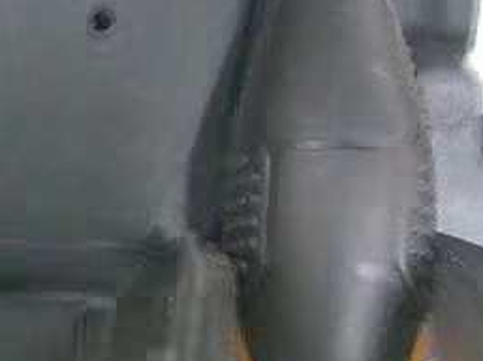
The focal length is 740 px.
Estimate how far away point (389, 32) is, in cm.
9.0
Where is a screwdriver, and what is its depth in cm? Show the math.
Pixel: (327, 228)
Edges: (243, 92), (421, 107)
Apparent span = √((421 − 243)² + (107 − 92)²) = 179 px
True span ≈ 2.2 cm
Distance = focal length × true span / apparent span = 740 × 2.2 / 179 = 9.1 cm
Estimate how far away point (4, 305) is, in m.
0.104
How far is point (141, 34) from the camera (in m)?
0.103
